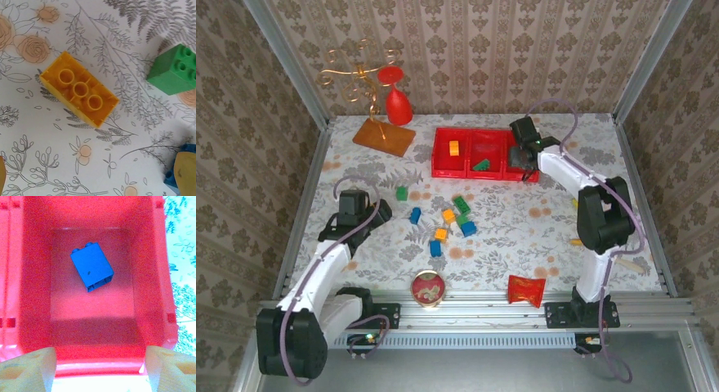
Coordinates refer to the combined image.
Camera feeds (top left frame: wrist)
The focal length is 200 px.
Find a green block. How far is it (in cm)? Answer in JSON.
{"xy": [176, 69], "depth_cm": 17.3}
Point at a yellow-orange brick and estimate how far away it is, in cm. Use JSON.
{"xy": [80, 89], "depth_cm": 17.1}
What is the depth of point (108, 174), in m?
0.181
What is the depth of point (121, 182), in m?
0.183
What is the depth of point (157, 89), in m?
0.211
